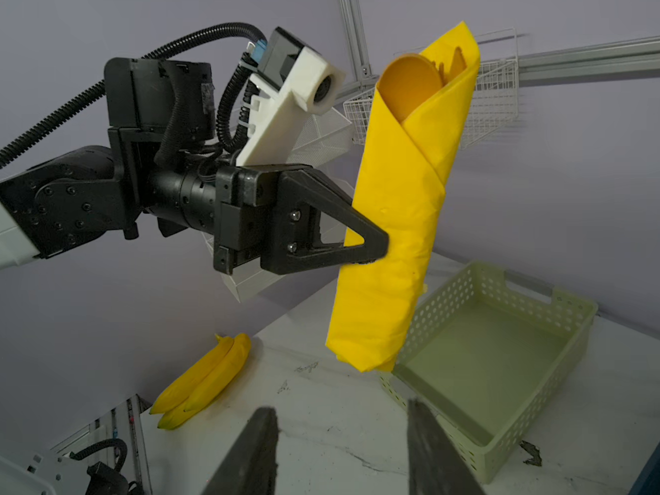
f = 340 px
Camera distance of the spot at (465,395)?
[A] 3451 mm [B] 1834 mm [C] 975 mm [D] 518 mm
[D]
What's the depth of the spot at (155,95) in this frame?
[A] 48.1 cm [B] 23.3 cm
[B]
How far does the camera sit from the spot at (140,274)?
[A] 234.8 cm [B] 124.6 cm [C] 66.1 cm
[C]
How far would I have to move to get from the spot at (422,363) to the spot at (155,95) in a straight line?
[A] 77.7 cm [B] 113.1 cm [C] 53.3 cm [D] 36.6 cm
[C]
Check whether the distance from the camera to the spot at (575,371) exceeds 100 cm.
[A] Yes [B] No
[B]
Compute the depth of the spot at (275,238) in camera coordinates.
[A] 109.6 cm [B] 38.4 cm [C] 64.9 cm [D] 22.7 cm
[D]
